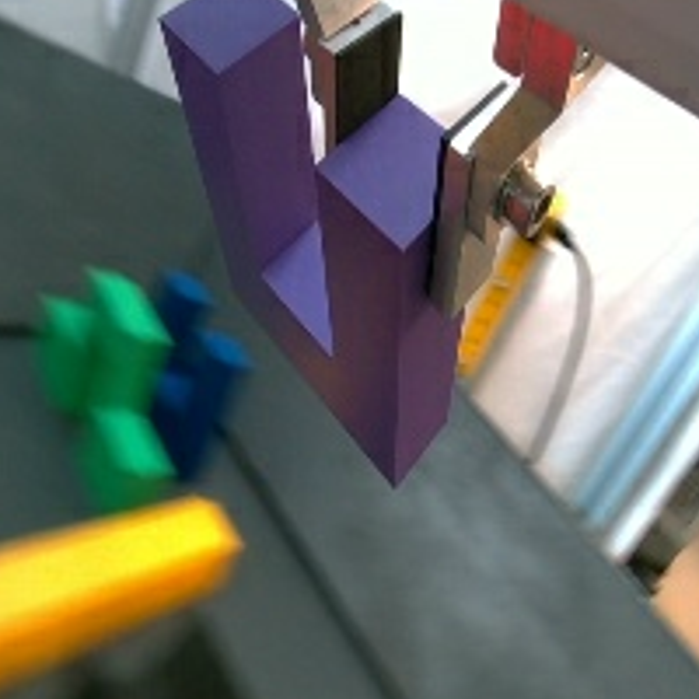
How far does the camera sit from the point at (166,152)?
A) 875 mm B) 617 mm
B
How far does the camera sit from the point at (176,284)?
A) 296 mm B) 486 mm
B
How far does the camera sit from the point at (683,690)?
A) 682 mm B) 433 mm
B
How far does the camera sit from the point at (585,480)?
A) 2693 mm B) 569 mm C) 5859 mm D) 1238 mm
B
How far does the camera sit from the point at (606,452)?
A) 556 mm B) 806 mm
A
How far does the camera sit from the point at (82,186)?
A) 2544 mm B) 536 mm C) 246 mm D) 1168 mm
B
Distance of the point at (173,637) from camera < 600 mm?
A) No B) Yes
B
